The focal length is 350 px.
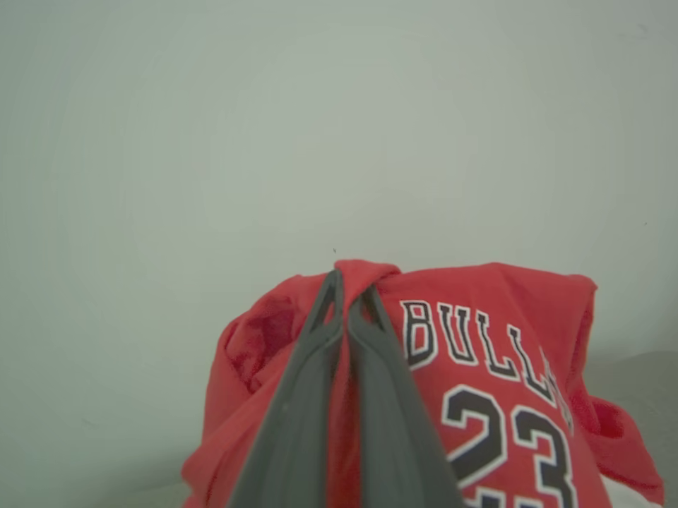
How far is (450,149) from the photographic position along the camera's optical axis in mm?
415

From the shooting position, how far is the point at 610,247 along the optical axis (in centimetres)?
52.2

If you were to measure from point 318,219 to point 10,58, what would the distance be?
0.337m

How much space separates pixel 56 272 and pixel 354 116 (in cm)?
39.3

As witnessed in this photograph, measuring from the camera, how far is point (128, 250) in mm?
405

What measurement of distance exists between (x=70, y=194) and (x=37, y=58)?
133mm

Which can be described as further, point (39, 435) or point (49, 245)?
point (39, 435)

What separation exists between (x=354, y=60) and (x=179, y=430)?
22.81 inches

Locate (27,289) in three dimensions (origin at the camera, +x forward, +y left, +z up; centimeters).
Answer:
(40.6, 37.3, -4.3)

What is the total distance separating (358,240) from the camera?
0.445 metres

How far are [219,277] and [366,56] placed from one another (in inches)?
12.15

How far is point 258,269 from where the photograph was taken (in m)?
0.442

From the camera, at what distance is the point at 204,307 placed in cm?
45.4

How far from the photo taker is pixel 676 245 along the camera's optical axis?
0.546m

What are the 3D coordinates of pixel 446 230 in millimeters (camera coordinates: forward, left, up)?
(460, -143, 31)

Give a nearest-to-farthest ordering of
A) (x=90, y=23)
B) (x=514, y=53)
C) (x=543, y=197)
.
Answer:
(x=90, y=23) → (x=514, y=53) → (x=543, y=197)

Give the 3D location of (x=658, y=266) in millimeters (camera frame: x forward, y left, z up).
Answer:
(557, -530, -21)

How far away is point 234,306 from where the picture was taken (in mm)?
459

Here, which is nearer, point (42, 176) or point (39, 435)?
point (42, 176)

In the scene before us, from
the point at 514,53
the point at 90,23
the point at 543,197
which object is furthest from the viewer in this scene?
the point at 543,197

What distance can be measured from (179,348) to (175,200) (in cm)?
21.1

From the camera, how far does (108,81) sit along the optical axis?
32.6 centimetres
